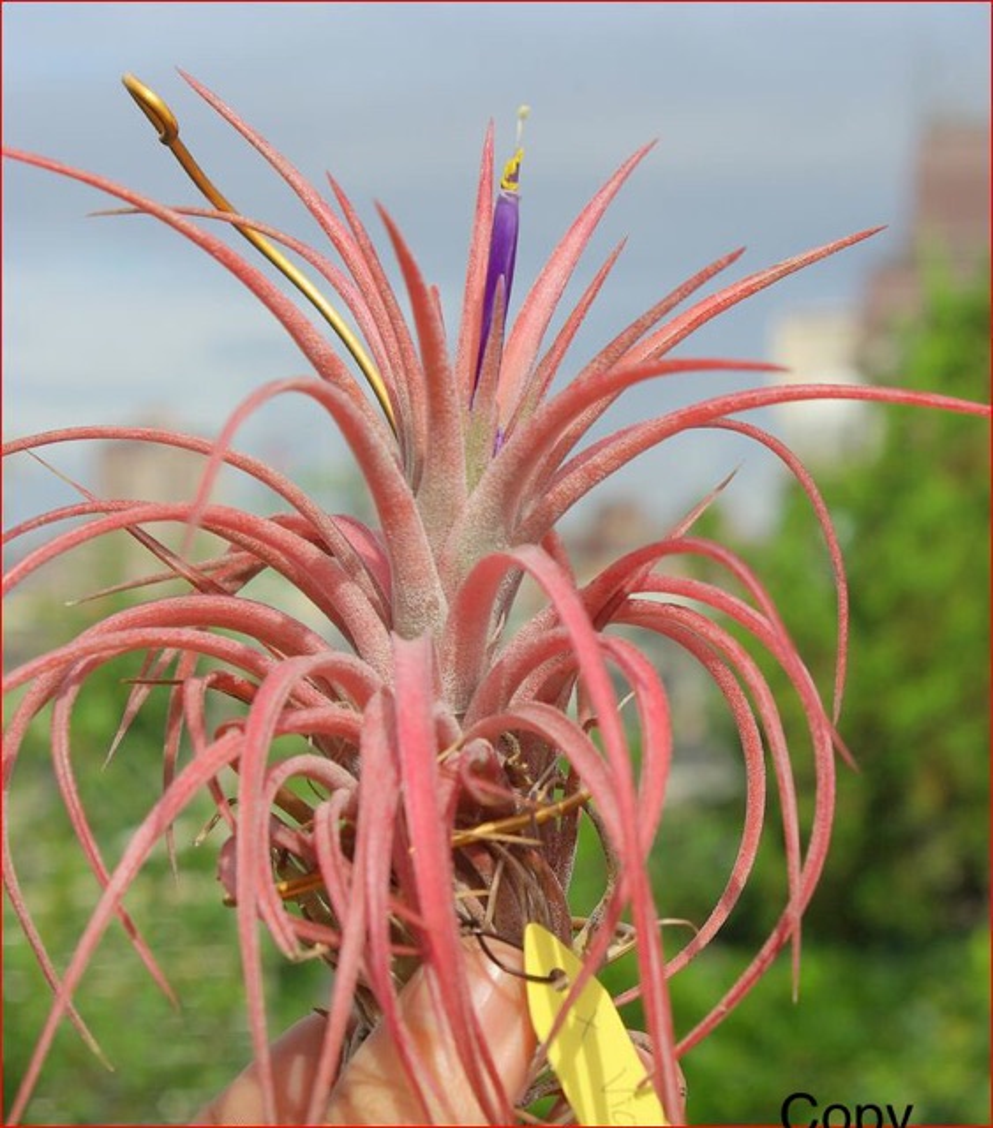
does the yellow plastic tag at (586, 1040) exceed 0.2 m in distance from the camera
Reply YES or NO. YES
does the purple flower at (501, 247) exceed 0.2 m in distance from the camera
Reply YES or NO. YES
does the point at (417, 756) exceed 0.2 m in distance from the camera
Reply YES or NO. YES
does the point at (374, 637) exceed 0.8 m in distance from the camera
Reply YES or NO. NO
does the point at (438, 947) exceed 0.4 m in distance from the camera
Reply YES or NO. NO
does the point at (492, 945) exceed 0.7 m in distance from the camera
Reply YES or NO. NO
